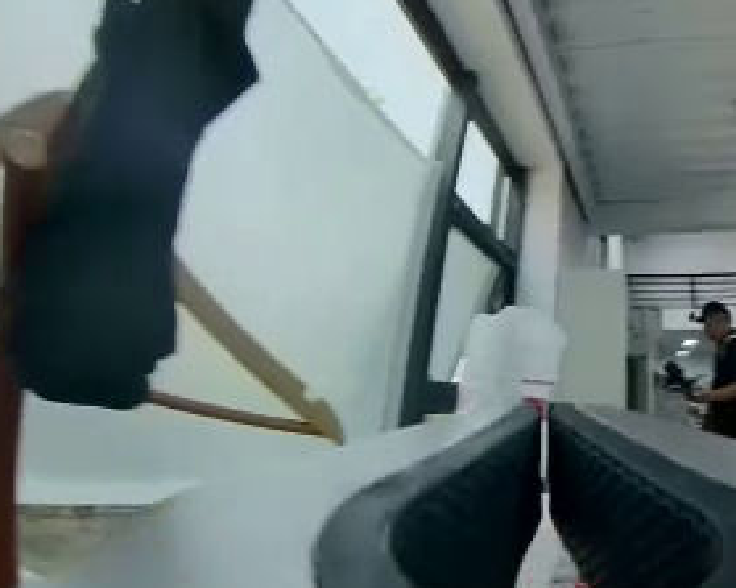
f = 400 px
What's the 3D distance the surface at <368, 378> to the surface at <365, 141>?
[1] 0.79 metres [2] 1.44 metres
Answer: [1] 0.79 metres
From the camera, how far is the surface at <415, 101>?
[1] 0.87 metres [2] 0.49 metres [3] 1.54 metres [4] 2.73 metres
Answer: [3] 1.54 metres
How far off is the surface at <547, 83> from whoever took this picture?
[1] 0.67 metres [2] 1.06 metres [3] 1.67 metres
Answer: [3] 1.67 metres
Between the surface at <547, 83> and the surface at <383, 40>, how far is it?
[1] 0.92 metres [2] 0.29 metres [3] 1.64 metres [4] 0.52 metres
Answer: [1] 0.92 metres
I need the actual distance from the surface at <415, 101> to the surface at <397, 220>, not the on-screen one.
[1] 0.83 metres [2] 0.53 metres
Answer: [2] 0.53 metres
What's the camera's distance to the surface at <383, 40>?
[1] 1.34 metres [2] 2.11 metres
Answer: [1] 1.34 metres
Camera distance of the surface at <368, 378>?
[1] 0.92 metres [2] 1.40 metres [3] 0.39 metres [4] 0.60 metres
Answer: [2] 1.40 metres
